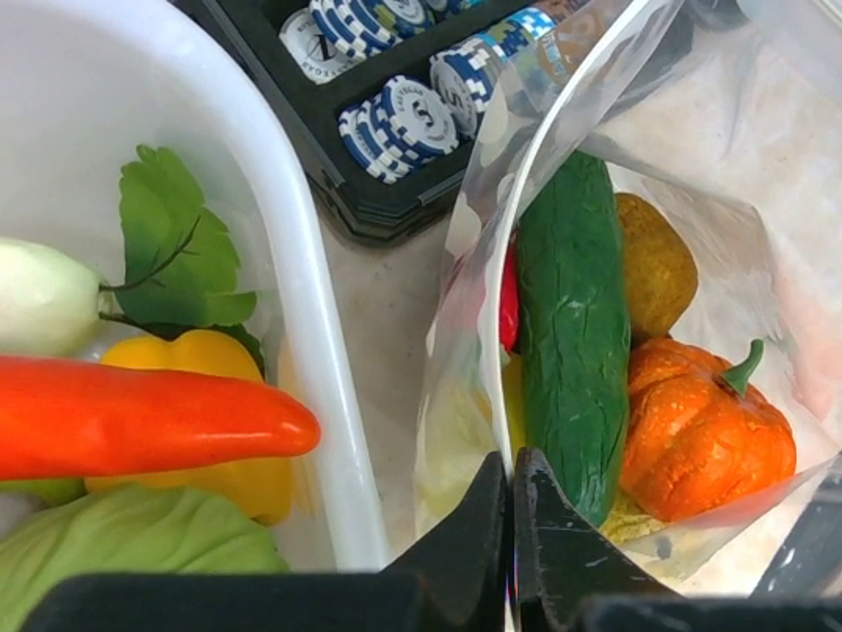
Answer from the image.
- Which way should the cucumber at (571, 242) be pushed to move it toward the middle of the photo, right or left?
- left
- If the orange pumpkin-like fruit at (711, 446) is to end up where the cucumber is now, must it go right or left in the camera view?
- left
